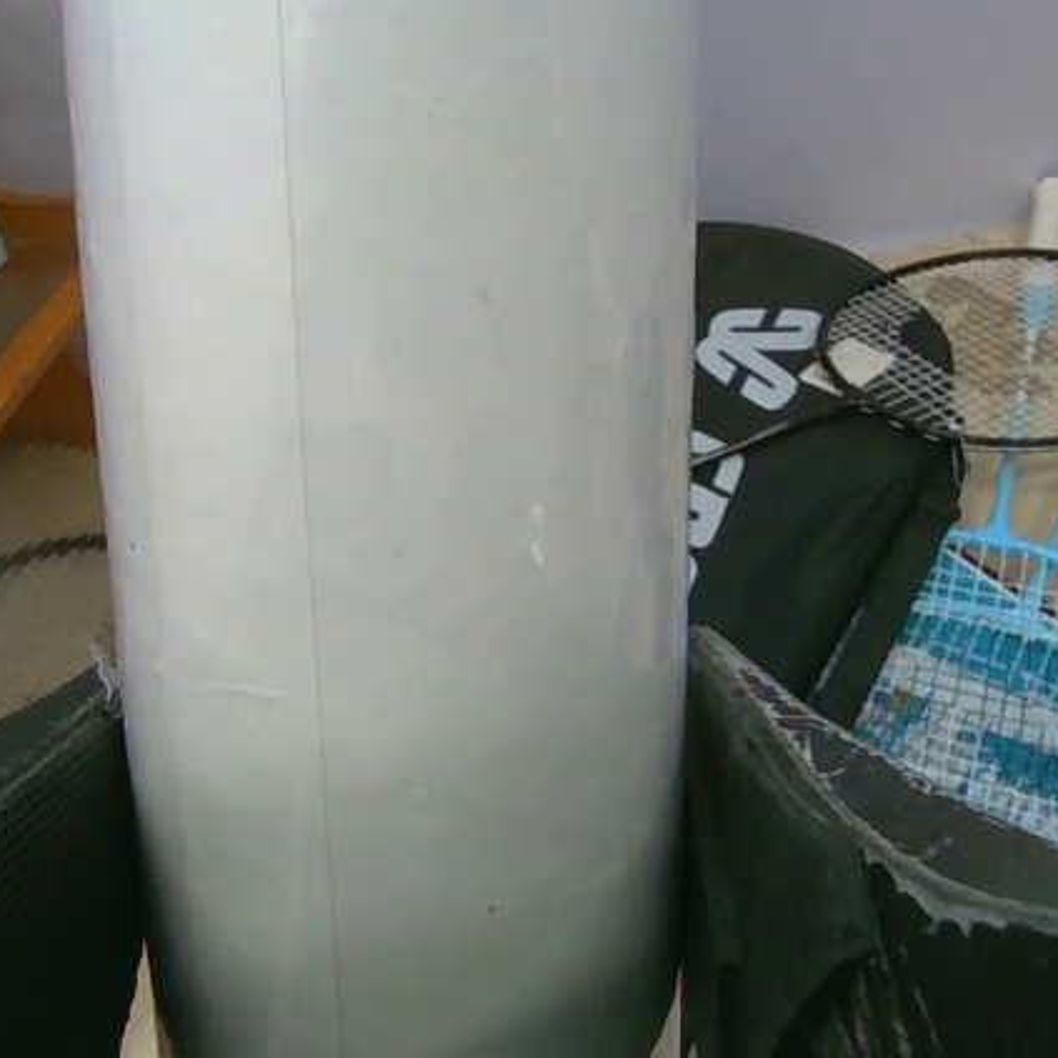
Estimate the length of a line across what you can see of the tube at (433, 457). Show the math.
True size ≈ 5.4 cm
Opposite edges: (101, 457), (686, 457)
Size in the image = 686 - 101 = 585 px
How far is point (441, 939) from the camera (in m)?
0.09
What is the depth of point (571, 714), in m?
0.10
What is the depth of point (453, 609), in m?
0.09
